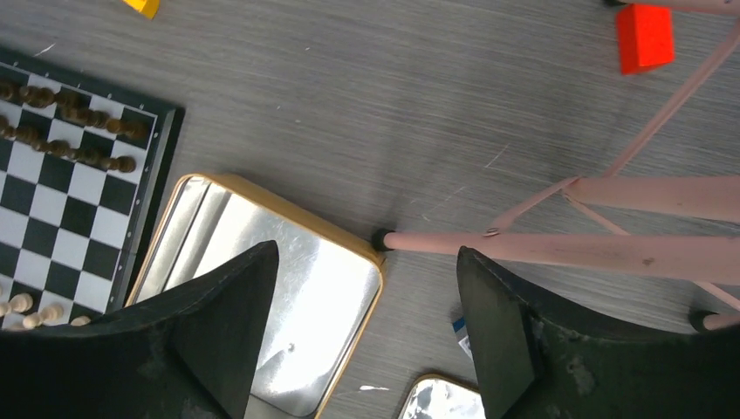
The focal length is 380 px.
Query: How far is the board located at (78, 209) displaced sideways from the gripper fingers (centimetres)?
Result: left: 27.1 cm
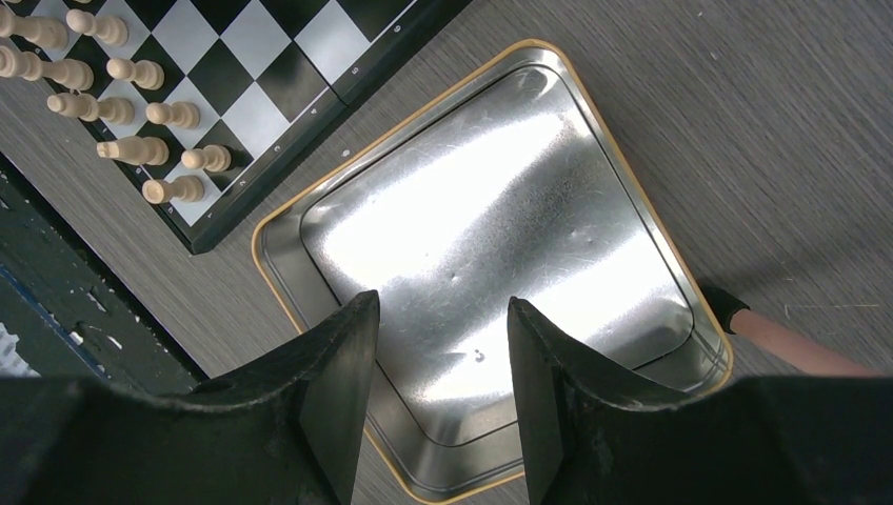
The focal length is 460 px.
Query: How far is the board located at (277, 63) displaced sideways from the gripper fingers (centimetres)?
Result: left: 9.5 cm
